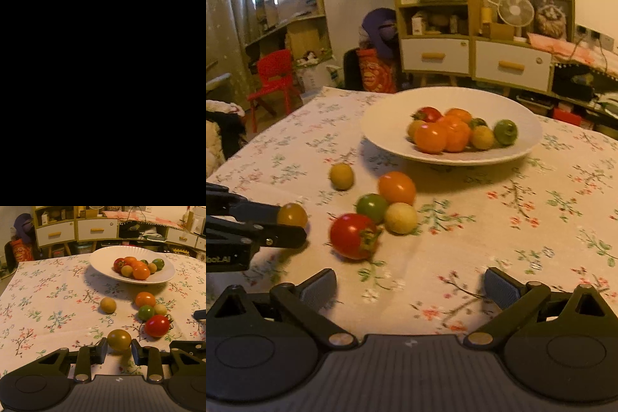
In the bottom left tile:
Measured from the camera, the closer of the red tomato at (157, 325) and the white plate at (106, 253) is the red tomato.
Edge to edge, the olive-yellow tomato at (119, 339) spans 30 millimetres.
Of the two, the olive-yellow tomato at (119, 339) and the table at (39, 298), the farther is the table.
